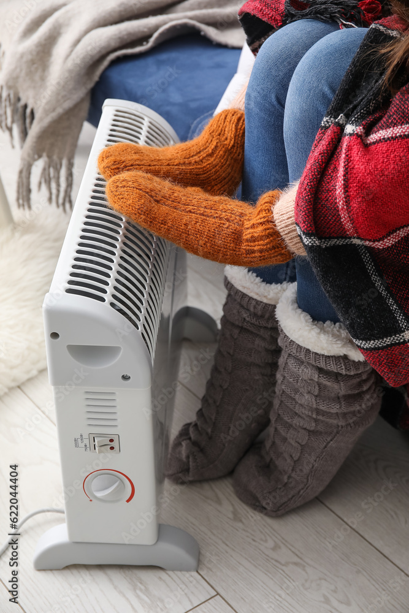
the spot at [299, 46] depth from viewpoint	1.066 m.
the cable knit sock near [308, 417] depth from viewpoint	1.146 m.
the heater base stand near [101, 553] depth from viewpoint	1.170 m.
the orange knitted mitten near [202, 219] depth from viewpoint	1.007 m.
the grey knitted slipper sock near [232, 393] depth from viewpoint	1.264 m.
